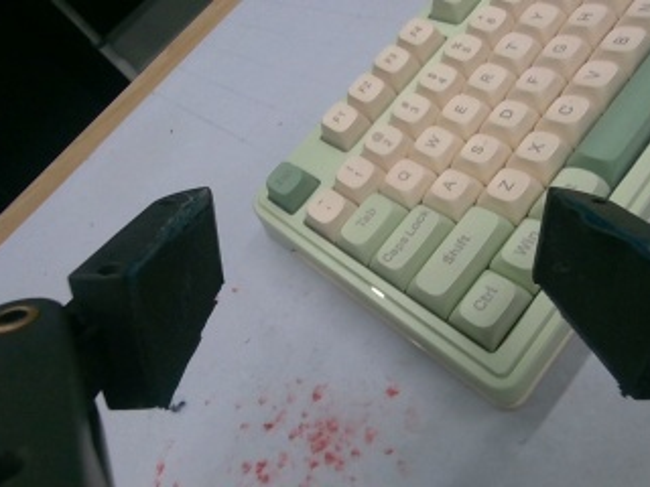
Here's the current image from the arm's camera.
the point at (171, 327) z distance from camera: 8 cm.
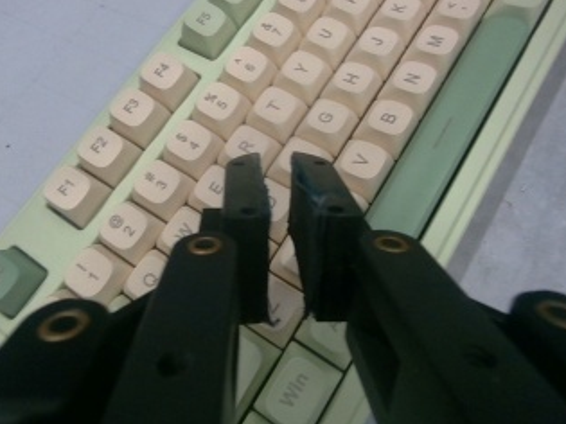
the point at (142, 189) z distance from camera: 13 cm.
